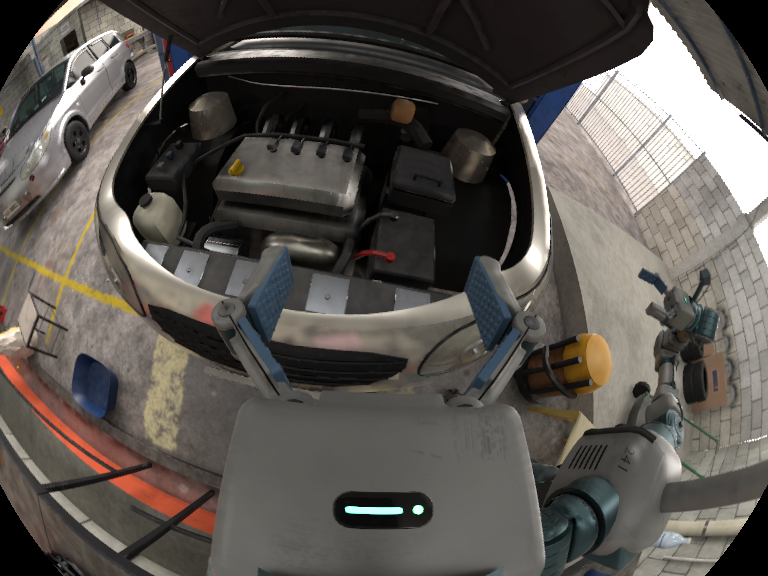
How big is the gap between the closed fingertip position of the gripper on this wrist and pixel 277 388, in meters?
0.082

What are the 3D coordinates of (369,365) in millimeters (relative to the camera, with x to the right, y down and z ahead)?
(-34, 180, 585)

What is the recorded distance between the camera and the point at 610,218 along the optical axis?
9.150 ft

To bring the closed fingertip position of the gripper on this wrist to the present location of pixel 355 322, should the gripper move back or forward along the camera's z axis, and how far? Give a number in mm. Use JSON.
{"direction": "forward", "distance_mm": 411}

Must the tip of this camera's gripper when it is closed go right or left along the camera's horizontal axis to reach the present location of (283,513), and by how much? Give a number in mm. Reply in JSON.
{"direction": "left", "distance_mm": 18}

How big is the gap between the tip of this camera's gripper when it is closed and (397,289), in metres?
0.488

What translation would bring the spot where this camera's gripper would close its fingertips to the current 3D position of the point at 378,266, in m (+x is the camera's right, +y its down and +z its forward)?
(-0.012, -0.044, 0.523)

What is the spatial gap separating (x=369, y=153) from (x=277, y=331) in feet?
3.595

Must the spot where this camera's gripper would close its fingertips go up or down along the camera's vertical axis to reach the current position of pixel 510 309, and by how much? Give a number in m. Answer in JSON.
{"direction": "down", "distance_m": 0.020}

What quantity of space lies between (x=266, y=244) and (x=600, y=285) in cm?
240.3

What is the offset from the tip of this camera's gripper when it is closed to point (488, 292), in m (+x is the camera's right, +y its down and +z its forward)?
(0.050, 0.013, -0.023)

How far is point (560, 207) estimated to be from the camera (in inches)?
77.03

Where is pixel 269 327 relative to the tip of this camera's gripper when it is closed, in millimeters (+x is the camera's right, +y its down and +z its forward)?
(-50, 28, -28)

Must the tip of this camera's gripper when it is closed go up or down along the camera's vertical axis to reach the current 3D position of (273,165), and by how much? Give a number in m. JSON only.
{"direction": "up", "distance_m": 0.351}

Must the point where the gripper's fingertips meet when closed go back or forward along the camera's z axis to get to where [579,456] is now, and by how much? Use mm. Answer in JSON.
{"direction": "forward", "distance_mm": 153}

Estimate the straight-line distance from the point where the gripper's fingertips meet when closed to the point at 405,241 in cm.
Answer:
58.8

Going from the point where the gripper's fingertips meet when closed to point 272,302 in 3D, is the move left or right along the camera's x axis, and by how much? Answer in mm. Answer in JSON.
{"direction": "left", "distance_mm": 49}

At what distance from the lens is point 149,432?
0.860 m

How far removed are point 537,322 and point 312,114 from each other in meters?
1.337

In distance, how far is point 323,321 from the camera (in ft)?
1.753
